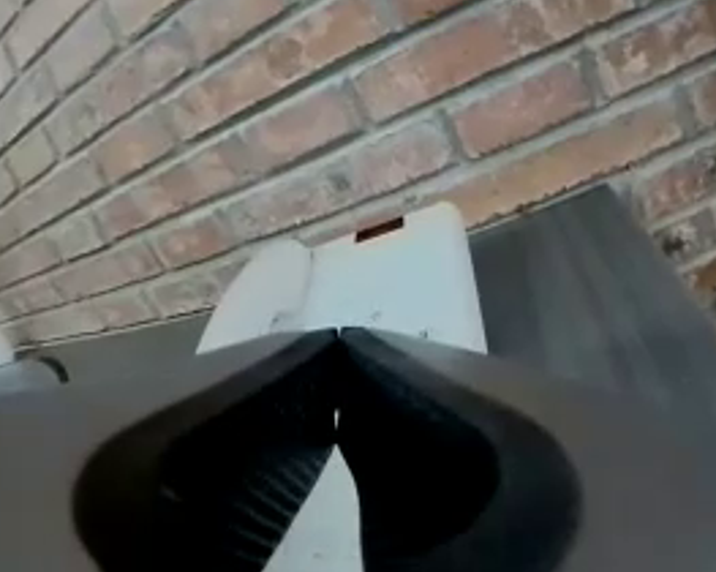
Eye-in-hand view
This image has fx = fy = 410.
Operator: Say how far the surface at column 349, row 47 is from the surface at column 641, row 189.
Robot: 29.2 cm.
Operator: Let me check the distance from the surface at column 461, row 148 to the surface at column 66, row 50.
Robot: 44.2 cm.
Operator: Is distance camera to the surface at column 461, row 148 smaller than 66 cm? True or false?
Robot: True.
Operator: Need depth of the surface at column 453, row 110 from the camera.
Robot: 31.6 cm.
